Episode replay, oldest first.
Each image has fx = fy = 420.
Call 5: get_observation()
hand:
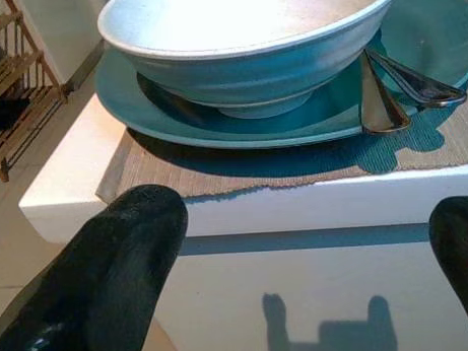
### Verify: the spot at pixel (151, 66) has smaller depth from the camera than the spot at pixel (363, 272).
yes

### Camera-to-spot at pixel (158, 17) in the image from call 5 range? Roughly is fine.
It's 0.25 meters away.

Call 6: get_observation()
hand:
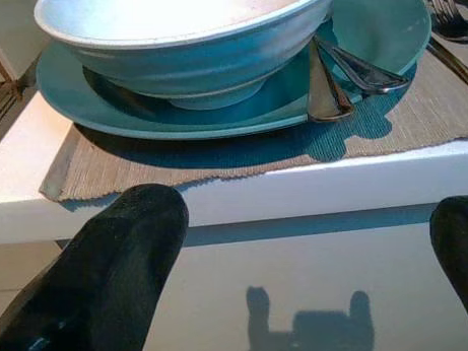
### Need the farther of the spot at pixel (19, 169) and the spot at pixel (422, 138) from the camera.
Looks like the spot at pixel (19, 169).

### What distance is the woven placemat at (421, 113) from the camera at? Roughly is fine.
Close to 0.21 meters.

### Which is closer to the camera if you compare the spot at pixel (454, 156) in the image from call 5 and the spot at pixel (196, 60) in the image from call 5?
The spot at pixel (196, 60) in the image from call 5, it seems.

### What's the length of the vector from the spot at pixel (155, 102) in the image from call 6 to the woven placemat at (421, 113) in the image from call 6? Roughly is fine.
0.15 meters

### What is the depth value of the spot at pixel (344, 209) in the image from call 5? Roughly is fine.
0.21 meters from the camera.

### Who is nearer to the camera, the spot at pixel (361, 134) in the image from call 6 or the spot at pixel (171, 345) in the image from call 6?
The spot at pixel (361, 134) in the image from call 6 is closer to the camera.

